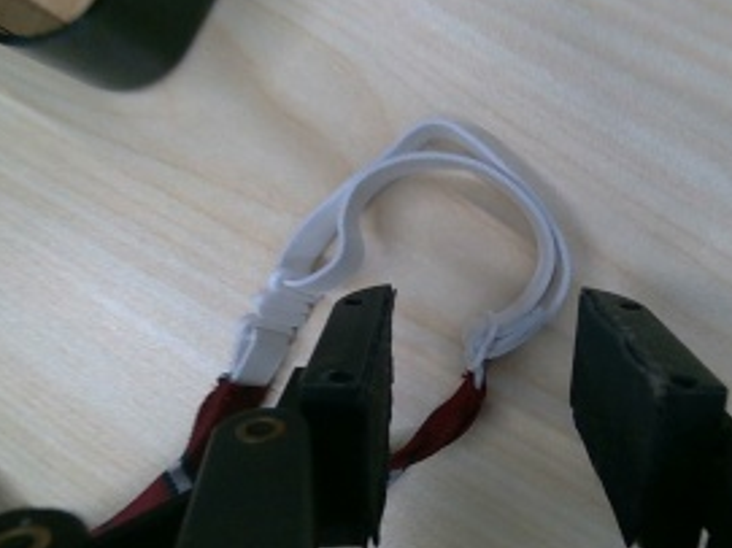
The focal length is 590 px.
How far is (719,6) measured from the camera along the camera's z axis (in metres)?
0.119

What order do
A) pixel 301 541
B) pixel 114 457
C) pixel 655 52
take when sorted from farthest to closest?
pixel 114 457 > pixel 655 52 > pixel 301 541

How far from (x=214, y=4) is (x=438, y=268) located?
0.083 metres

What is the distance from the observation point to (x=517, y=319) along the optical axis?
127mm

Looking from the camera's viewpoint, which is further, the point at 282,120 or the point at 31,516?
the point at 282,120

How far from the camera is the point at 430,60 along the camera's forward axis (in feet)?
0.436

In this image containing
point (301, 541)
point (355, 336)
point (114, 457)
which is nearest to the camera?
point (301, 541)

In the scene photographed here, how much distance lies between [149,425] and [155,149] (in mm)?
66

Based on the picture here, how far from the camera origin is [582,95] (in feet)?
0.410

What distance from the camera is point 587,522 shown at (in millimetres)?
123

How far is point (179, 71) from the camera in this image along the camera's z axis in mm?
147

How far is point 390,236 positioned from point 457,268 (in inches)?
0.67

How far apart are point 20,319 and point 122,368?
30mm

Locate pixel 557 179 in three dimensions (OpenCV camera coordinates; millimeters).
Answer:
(42, -21, 126)

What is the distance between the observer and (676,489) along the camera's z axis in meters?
0.067

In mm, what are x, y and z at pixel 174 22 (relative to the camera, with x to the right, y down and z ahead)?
(-42, -55, 135)

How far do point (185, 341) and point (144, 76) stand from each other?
0.208ft

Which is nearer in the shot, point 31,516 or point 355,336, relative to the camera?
point 31,516

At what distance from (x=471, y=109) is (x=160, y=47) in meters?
0.071

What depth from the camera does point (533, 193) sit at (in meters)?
0.126

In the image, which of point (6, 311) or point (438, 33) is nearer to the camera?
point (438, 33)

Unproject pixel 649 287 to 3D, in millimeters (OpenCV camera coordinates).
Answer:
(61, 3, 121)

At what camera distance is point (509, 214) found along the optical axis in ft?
0.420
